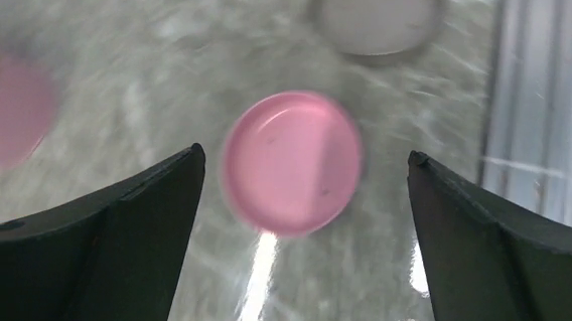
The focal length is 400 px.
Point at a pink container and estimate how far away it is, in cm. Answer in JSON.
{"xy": [292, 159], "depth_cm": 32.0}
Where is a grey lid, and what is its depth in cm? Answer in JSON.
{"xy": [377, 4], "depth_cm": 35.5}
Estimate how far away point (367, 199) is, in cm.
32.1
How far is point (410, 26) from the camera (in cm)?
34.9
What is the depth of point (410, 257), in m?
0.310
